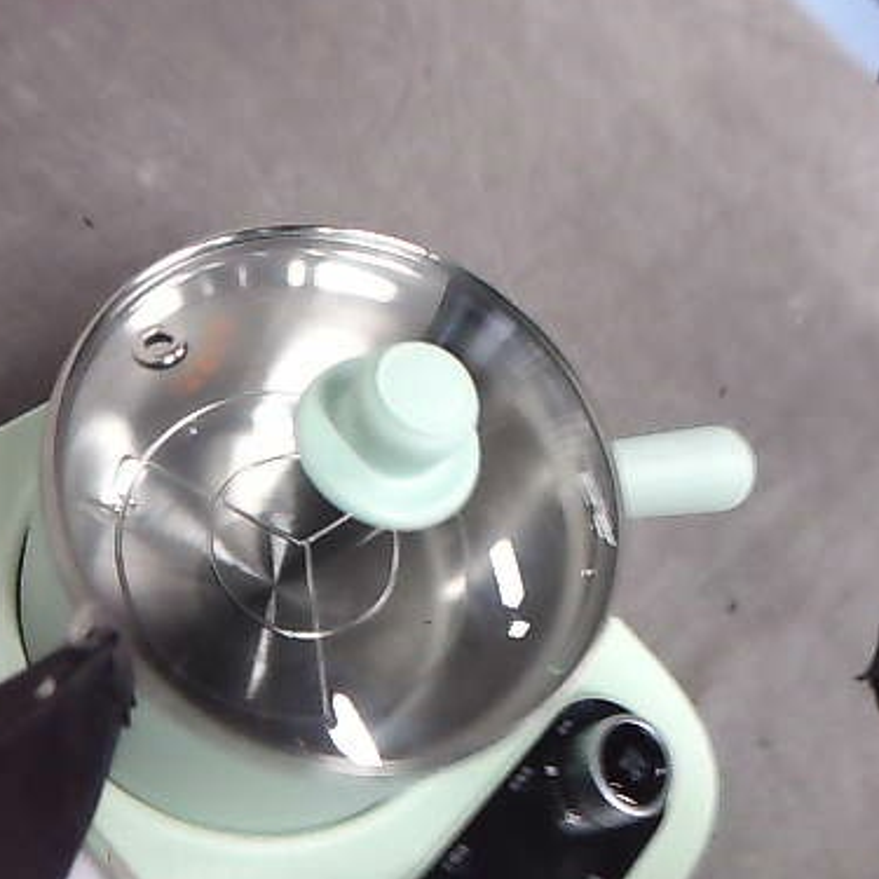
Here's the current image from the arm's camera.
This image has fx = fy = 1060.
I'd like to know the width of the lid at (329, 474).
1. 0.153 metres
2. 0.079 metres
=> 1
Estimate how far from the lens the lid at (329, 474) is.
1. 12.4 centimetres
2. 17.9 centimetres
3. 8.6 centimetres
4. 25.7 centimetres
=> 4
